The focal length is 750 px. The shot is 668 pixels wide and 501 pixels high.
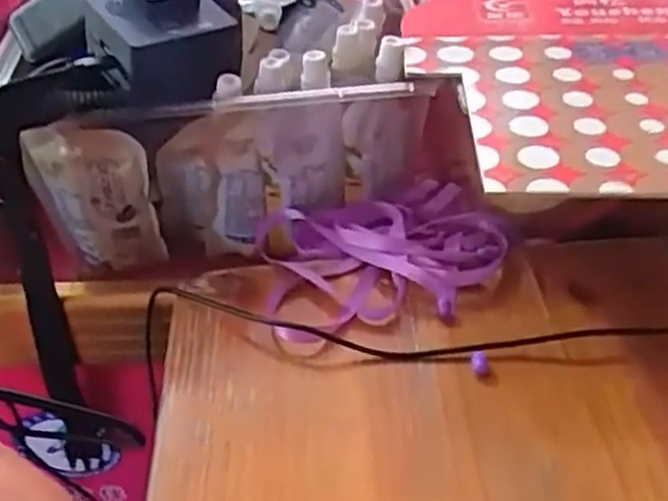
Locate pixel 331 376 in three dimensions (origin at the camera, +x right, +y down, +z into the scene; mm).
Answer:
(-2, 72, 428)

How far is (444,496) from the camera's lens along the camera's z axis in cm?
36.2

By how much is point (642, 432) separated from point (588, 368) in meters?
0.045

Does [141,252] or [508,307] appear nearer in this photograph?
[508,307]

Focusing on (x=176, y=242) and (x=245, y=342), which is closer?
(x=245, y=342)

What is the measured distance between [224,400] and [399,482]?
0.108 meters

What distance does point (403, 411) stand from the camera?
40.3 centimetres

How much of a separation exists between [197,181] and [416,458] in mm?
258

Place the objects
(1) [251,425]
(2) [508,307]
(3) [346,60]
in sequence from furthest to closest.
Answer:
(3) [346,60] > (2) [508,307] > (1) [251,425]

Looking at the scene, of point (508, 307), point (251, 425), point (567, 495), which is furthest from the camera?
point (508, 307)

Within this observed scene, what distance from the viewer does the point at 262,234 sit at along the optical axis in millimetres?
543

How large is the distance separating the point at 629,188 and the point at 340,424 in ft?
0.616

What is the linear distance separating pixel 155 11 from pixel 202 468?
282mm

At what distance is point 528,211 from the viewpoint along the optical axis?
0.522 m

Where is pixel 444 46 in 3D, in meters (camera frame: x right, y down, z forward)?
(0.073, -0.134, 0.500)

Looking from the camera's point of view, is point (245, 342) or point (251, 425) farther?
point (245, 342)

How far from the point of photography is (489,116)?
429 mm

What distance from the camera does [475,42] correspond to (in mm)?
495

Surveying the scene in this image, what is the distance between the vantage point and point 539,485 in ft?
1.195

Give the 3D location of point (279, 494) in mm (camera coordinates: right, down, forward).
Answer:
(-26, 118, 364)

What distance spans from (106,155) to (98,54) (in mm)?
65

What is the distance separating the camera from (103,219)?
522 mm

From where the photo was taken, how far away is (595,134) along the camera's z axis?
1.347 ft
